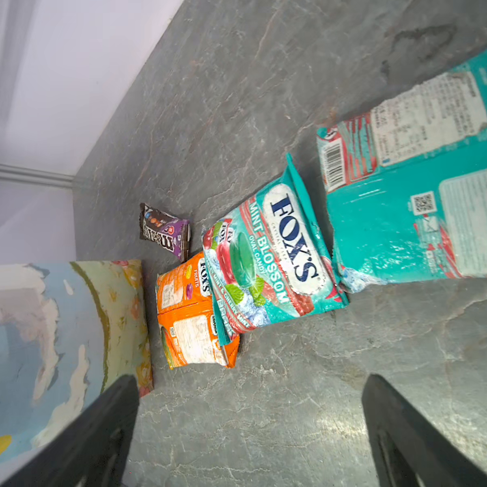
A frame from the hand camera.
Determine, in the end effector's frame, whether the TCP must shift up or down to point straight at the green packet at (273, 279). For pointing at the green packet at (273, 279), the required vertical shift in gripper coordinates is down.
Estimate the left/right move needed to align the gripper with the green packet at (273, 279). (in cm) Compared with the fingertips, the green packet at (273, 279) sits off to the side by 2.3 cm right.
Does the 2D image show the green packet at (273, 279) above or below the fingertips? The green packet at (273, 279) appears above the fingertips in the 2D image.
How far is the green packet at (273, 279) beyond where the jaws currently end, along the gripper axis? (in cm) Projected onto the approach axis, the distance from the fingertips to the green packet at (273, 279) comes to 14.8 cm.
